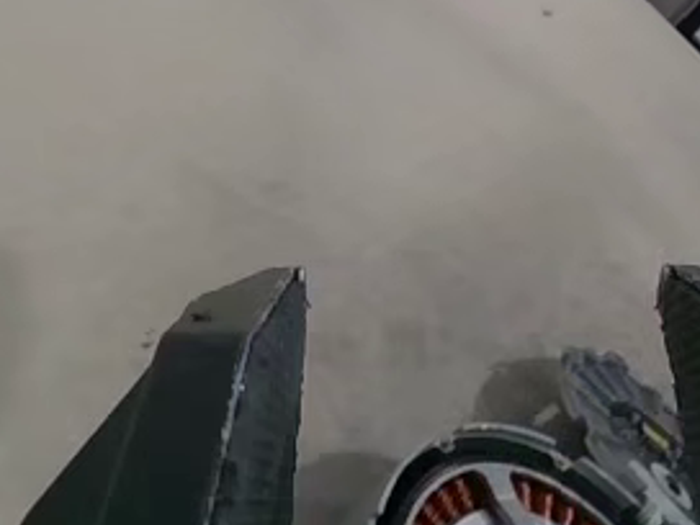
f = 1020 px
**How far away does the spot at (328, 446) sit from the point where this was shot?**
about 23.6 centimeters

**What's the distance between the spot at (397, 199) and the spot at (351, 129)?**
about 2.9 centimeters

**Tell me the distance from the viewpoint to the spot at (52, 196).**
about 23.7 centimeters

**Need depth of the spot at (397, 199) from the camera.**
about 31.8 centimeters

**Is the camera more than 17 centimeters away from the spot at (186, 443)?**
no

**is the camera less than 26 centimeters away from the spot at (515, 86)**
no

